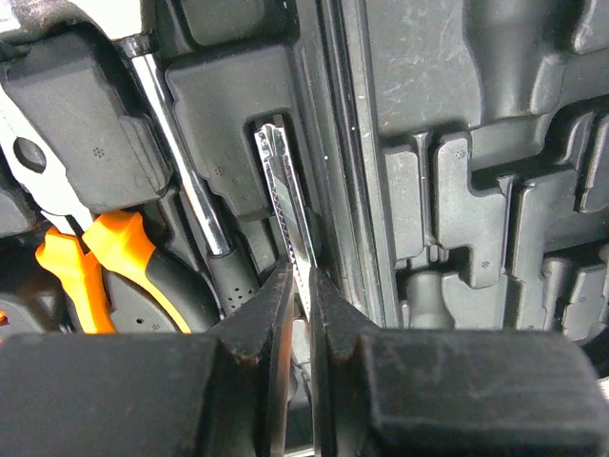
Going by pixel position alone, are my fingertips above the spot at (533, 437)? yes
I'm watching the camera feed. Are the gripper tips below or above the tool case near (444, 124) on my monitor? below
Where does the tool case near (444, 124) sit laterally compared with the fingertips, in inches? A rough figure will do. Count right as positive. 2
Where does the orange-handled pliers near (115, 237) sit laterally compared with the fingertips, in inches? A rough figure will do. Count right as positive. -3
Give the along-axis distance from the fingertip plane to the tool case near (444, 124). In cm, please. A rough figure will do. 4
